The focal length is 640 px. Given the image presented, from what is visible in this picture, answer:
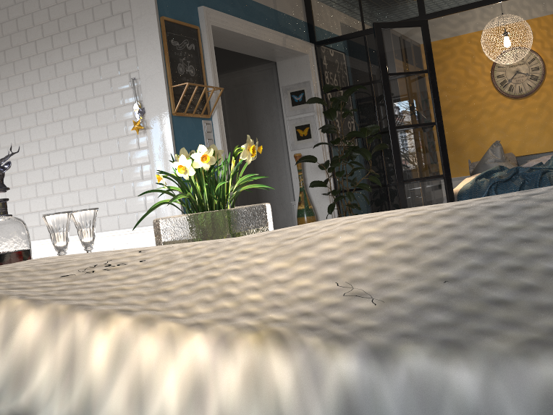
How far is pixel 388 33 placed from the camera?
6.47m

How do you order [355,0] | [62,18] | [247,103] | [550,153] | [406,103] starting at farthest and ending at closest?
[550,153] → [247,103] → [355,0] → [406,103] → [62,18]

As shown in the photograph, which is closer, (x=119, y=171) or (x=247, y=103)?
(x=119, y=171)

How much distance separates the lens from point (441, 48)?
30.0 feet

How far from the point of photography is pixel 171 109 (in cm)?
487

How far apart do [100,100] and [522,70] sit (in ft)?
19.8

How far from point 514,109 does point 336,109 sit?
3.47m

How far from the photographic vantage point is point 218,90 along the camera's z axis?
5426mm

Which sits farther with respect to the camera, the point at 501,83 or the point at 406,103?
the point at 501,83

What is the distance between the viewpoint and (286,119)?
7328 millimetres

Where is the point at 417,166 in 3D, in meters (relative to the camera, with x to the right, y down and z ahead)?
(1.45, -0.42, 6.53)

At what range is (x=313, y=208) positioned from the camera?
7070 mm

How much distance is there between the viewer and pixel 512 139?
28.9 feet

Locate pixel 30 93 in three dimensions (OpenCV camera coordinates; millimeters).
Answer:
(-2098, -976, 5498)

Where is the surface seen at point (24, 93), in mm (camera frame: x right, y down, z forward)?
(-2152, -975, 5528)

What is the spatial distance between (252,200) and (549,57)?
450 centimetres

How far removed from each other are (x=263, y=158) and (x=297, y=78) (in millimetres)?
1187

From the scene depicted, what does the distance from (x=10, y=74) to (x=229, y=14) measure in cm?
196

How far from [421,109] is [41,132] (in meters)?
3.68

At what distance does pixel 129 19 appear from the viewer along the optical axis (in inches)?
194

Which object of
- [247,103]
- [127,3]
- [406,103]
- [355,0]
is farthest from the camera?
[247,103]

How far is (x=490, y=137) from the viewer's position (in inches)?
352

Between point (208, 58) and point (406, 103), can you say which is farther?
point (406, 103)
